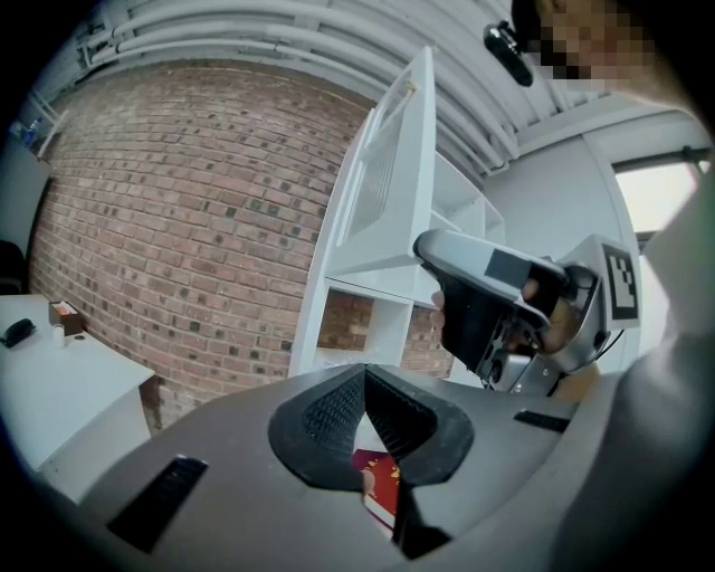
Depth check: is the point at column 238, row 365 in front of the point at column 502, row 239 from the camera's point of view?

yep

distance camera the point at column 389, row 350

53.3 centimetres

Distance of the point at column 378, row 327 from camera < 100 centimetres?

yep

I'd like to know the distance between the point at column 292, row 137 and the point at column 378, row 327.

95.9 centimetres

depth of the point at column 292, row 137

62.8 centimetres

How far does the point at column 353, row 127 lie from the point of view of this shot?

76.4 centimetres

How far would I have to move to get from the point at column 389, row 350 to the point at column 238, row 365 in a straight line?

59.8 centimetres

